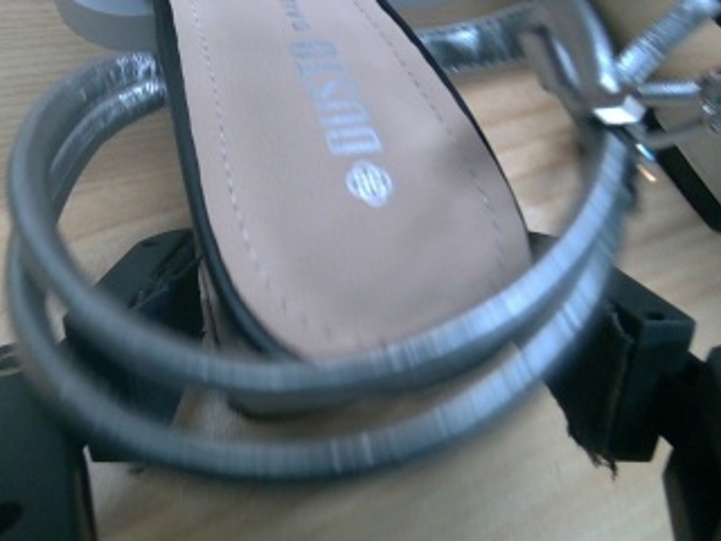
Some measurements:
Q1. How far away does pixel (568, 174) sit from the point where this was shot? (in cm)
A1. 16.2 cm.

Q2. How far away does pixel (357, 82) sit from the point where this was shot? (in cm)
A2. 9.1 cm.

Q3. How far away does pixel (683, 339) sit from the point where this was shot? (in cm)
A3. 7.3 cm.

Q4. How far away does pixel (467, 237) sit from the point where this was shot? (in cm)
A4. 8.2 cm.

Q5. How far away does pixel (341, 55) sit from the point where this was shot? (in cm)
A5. 9.2 cm.

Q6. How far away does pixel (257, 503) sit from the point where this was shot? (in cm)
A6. 10.0 cm.

